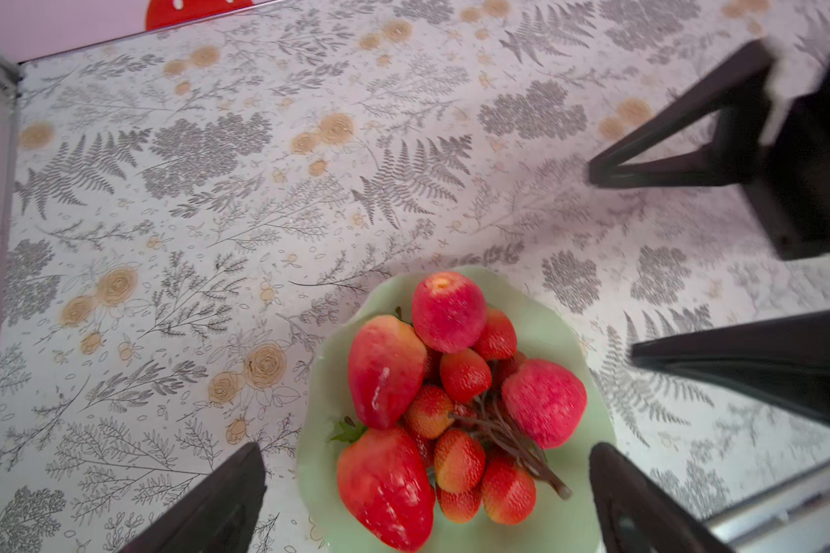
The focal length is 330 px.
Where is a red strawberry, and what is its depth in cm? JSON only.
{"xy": [385, 487], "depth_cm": 20.3}
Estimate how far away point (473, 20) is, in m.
0.46
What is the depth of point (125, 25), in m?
0.43
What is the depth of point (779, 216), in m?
0.15
